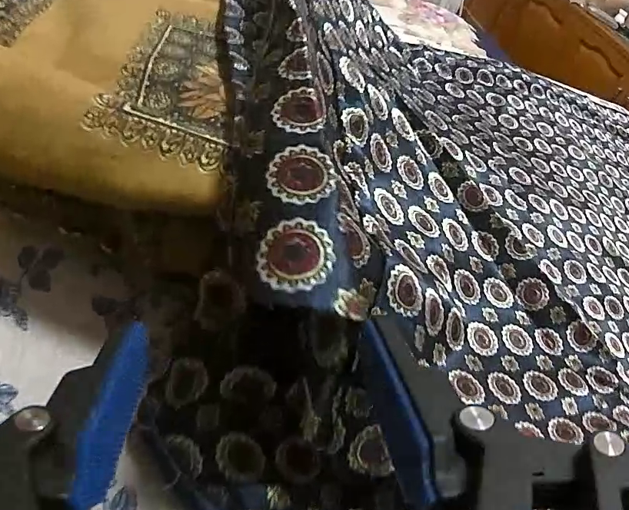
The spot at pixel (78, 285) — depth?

It's 14.6 cm away.

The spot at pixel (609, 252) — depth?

It's 26.3 cm away.

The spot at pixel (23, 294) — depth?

It's 13.5 cm away.

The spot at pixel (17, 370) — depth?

It's 12.0 cm away.

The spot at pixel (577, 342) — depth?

It's 18.7 cm away.

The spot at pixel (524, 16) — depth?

It's 174.4 cm away.

